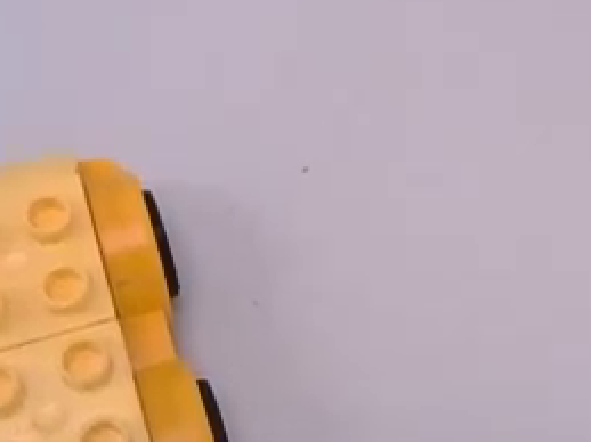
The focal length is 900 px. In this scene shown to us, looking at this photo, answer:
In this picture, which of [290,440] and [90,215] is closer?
[90,215]

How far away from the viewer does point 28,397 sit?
0.18 metres

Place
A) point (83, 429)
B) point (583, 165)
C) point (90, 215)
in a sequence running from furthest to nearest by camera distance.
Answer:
point (583, 165) → point (90, 215) → point (83, 429)

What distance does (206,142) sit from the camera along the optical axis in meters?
0.25

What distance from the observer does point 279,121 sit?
25.5 cm

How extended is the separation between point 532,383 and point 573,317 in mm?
23

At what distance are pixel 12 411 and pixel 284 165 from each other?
10.0 centimetres

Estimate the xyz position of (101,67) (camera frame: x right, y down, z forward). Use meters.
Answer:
(-0.053, -0.043, 0.257)

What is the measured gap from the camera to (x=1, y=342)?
18.1 cm

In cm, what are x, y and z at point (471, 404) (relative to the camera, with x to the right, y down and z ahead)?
(4.4, 4.6, 22.4)

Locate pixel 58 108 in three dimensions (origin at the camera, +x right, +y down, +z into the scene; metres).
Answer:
(-0.062, -0.030, 0.251)

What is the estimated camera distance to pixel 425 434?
220mm

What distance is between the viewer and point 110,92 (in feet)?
0.83

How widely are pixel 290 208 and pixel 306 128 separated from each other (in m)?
0.03

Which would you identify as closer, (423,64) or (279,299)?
(279,299)

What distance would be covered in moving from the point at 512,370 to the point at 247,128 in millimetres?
97

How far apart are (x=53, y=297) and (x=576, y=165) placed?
0.15 m

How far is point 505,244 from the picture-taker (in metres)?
0.24

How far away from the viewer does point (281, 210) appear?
24.3 cm

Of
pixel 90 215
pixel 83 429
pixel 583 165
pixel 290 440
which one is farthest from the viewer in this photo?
pixel 583 165

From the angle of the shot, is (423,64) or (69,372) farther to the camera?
(423,64)

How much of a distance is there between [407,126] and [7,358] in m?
0.13

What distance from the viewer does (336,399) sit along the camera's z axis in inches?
8.74
